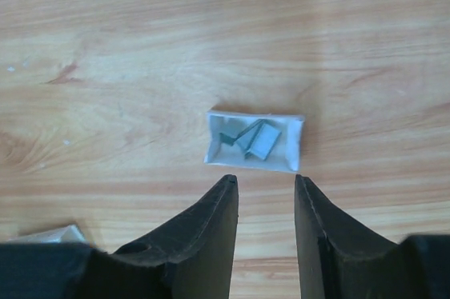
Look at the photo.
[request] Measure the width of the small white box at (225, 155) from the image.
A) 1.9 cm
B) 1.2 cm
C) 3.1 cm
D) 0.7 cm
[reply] C
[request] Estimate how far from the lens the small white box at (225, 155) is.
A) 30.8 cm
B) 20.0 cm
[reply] B
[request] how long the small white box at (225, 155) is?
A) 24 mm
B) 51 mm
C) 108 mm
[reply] B
